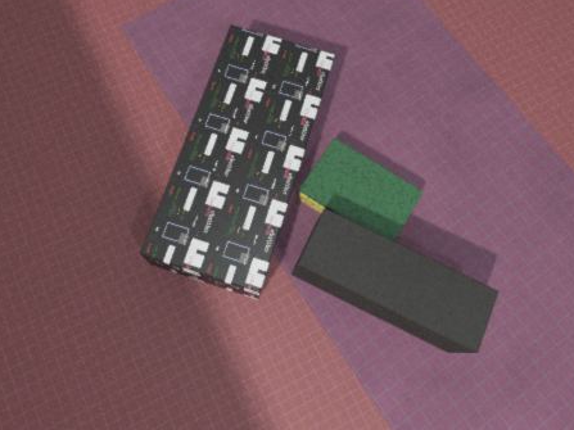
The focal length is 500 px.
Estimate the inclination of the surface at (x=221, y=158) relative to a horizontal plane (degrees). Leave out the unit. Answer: 0
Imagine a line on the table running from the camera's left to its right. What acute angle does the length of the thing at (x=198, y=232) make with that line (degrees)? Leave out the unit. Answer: 73
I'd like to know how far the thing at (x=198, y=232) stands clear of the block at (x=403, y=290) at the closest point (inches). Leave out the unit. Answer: 0.8
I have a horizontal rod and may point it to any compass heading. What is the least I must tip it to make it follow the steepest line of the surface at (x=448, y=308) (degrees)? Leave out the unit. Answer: 0
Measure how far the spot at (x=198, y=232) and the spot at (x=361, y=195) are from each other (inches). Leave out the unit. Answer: 5.7
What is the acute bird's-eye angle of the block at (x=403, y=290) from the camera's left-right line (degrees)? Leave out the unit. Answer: 25
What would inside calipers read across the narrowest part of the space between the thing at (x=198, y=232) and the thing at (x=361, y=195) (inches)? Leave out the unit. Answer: 0.2
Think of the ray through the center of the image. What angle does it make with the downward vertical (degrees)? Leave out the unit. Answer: 16
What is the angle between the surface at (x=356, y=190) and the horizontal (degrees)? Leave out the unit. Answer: 0
